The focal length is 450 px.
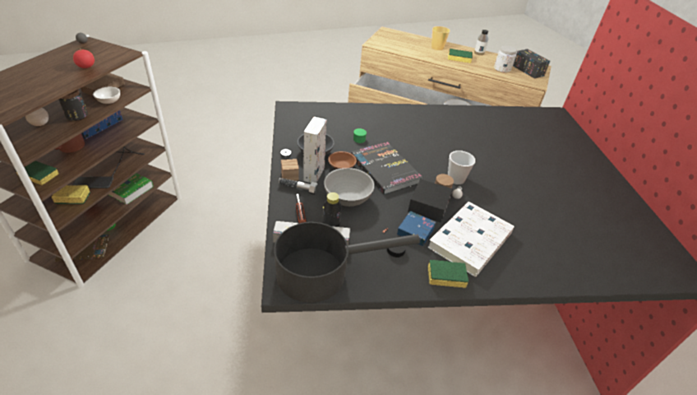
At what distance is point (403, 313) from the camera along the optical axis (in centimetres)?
179.8

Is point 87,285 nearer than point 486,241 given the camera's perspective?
No

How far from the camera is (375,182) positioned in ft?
4.441

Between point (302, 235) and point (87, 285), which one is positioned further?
point (87, 285)

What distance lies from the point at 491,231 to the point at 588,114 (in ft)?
2.625

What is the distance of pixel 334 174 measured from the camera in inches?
51.65

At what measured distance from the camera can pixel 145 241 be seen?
1.981 m

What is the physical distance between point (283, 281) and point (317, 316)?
803mm

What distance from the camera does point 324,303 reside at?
1.026 meters

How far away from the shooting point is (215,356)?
1604 millimetres

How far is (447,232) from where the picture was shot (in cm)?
118.7

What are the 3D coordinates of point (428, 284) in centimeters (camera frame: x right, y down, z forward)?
(19.6, 21.2, 109.0)

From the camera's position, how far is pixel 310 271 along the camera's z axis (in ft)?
3.569

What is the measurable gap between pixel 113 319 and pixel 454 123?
58.07 inches

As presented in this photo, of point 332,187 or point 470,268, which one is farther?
point 332,187

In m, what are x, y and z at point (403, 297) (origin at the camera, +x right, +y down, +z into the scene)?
(0.129, 0.236, 1.055)

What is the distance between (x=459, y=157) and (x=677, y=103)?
0.625 metres
